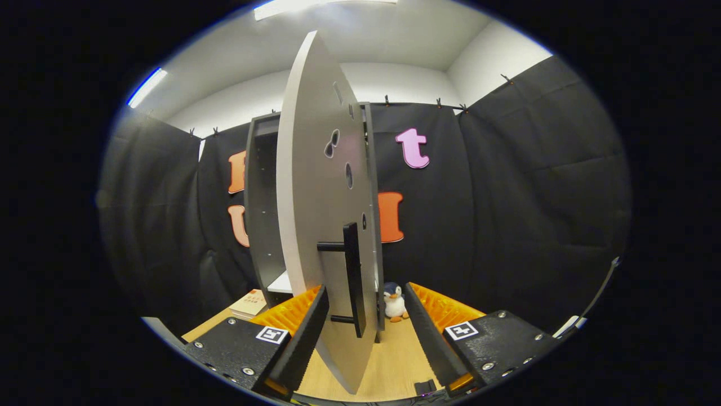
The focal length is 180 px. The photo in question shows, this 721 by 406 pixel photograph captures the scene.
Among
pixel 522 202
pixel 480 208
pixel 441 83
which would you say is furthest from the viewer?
pixel 441 83

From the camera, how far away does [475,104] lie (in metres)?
0.741

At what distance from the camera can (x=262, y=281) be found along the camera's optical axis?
0.428 metres

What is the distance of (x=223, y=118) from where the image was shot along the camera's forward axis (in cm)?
97.8

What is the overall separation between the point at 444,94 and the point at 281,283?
1.806 m

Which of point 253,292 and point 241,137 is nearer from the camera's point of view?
point 253,292

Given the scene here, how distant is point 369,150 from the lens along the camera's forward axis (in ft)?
1.504

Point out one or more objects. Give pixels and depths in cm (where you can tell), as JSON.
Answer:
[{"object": "shoe cabinet", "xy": [261, 215], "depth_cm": 49.5}, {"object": "white shelf", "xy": [279, 283], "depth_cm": 48.1}, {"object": "black bar handle", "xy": [353, 276]}, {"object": "book", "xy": [249, 303], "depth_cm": 59.0}, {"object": "small penguin plush", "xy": [395, 302], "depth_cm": 65.3}, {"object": "wooden floor", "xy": [395, 361]}]

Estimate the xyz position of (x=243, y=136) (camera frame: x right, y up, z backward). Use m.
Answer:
(-0.801, 0.559, -0.926)

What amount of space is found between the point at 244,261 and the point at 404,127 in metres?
1.277

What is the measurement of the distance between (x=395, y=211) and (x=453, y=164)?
435mm

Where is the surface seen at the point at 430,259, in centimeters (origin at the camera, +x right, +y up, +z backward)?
(34.0, -29.7, -90.1)

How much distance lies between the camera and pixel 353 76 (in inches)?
44.20

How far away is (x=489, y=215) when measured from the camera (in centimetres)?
81.5

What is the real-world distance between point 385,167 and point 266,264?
2.426 feet

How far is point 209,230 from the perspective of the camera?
0.861 metres

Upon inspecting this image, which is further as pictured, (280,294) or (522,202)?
(522,202)

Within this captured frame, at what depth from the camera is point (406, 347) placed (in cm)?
44.0
